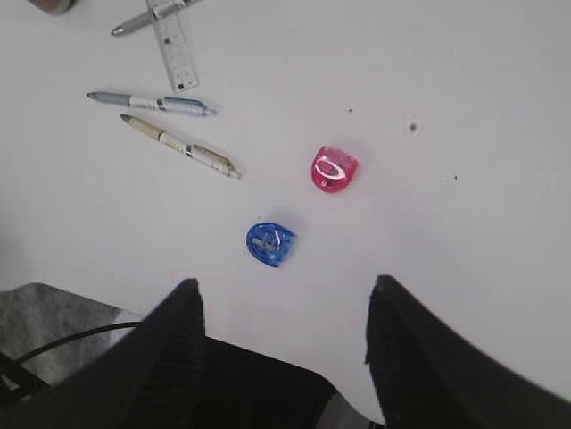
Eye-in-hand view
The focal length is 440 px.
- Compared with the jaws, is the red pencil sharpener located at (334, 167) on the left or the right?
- Right
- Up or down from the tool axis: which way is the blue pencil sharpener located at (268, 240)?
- Down
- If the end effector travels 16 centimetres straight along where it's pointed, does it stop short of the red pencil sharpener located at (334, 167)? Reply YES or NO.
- YES
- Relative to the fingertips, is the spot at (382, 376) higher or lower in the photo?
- Lower
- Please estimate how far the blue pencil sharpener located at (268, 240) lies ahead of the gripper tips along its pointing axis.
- 247 millimetres
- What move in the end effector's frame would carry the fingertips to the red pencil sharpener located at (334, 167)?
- Right: 50 millimetres; down: 64 millimetres; forward: 265 millimetres
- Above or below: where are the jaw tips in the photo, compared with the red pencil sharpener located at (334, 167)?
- Below
